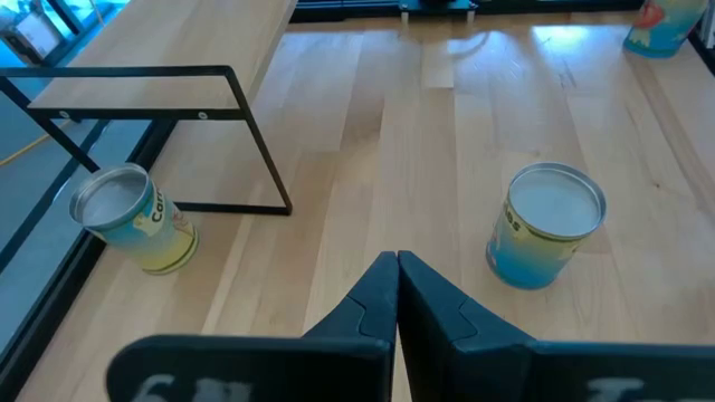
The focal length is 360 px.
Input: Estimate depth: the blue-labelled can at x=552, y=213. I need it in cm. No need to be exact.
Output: About 26 cm
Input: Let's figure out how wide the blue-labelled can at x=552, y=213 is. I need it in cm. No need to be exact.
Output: About 6 cm
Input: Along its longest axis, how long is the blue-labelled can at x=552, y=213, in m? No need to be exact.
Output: About 0.11 m
